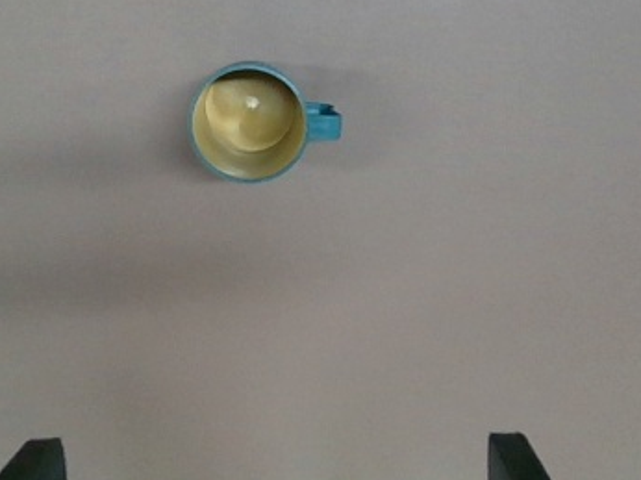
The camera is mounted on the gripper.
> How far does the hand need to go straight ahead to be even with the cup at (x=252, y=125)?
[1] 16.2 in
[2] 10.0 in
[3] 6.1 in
[1] 16.2 in
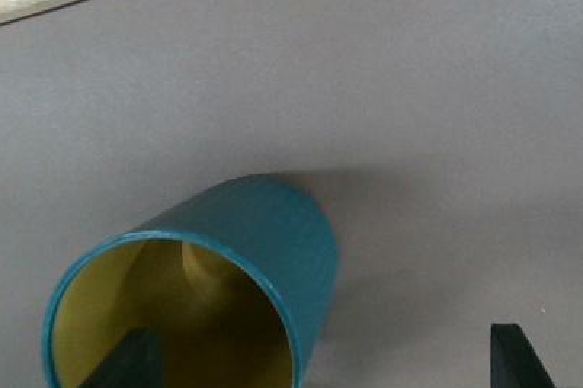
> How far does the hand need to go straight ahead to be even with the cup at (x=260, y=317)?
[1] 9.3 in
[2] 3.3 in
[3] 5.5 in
[2] 3.3 in
